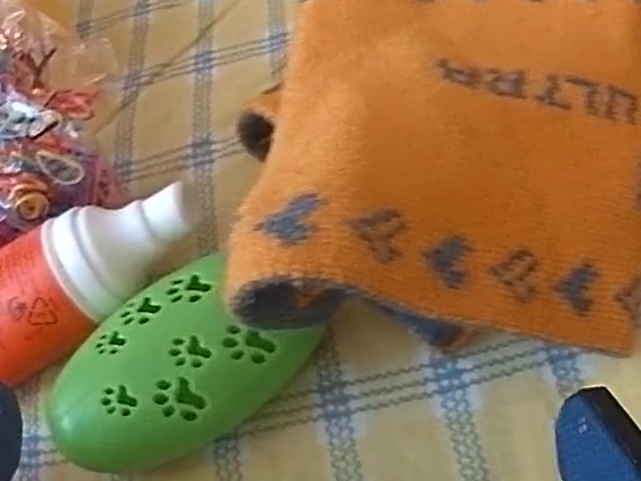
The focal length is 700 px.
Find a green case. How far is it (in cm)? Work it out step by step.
Position in the image: (181, 374)
Edges: (118, 308), (230, 435)
Span in pixels = √((230 - 118)² + (435 - 308)²) = 169 px
True span ≈ 4.2 cm
Depth = focal length × true span / span in pixels = 700 × 4.2 / 169 = 17.4 cm
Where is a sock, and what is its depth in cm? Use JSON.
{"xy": [478, 139], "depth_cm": 15.4}
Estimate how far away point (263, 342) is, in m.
0.17
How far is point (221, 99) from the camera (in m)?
0.25
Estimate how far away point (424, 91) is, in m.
0.16
